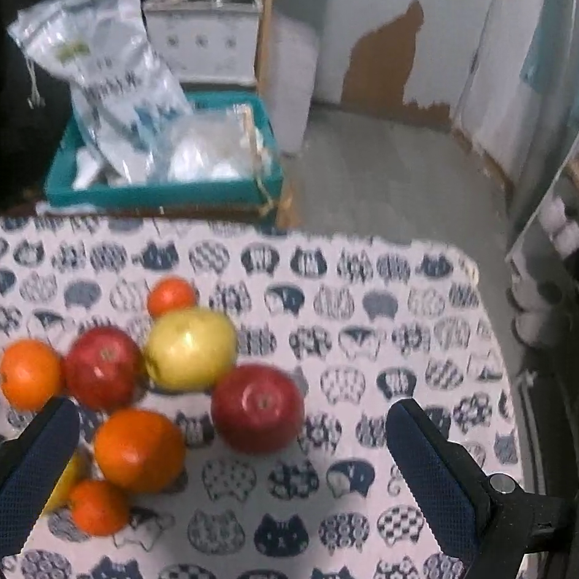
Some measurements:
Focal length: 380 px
Where is the dark red apple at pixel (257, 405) relative to the large orange at pixel (138, 450) in the image, left or right? Format: JSON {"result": "right"}
Would you say the dark red apple is narrower than 9.2 cm? Format: JSON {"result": true}
